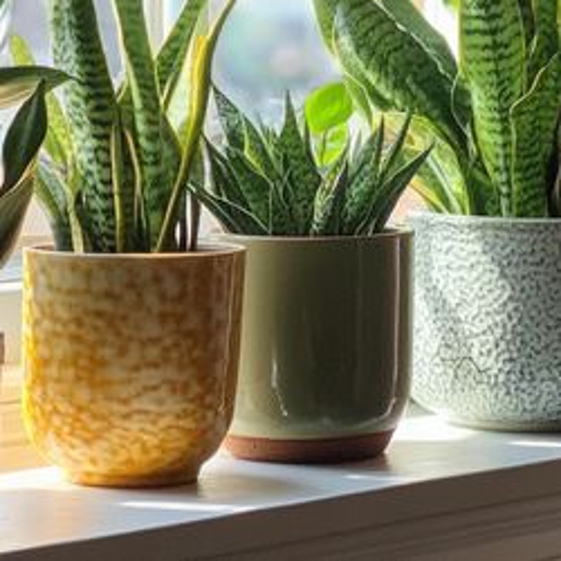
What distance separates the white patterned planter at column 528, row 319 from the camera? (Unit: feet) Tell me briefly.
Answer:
6.7 ft.
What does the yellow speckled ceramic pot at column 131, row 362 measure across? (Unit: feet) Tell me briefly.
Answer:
Probably around 0.4 ft.
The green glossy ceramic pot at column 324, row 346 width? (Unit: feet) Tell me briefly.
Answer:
0.3 ft or so.
